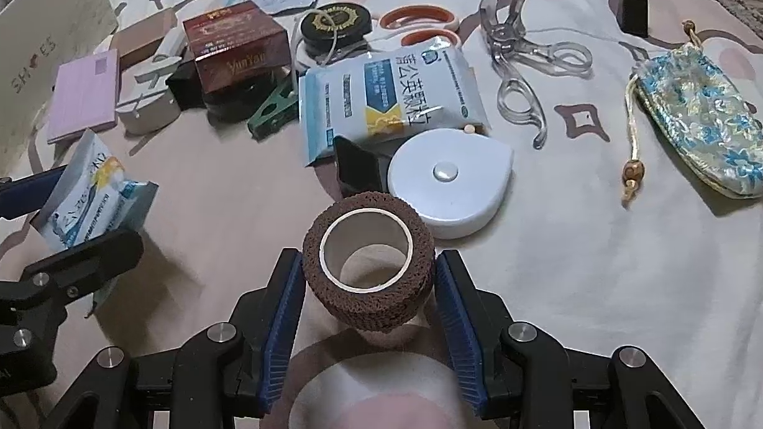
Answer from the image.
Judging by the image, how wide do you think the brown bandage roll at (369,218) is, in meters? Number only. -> 0.039
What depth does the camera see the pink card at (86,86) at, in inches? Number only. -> 10.1
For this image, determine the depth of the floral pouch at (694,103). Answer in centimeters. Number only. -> 16.8
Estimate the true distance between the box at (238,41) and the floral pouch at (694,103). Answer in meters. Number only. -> 0.273
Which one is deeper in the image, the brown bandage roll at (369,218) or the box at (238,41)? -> box
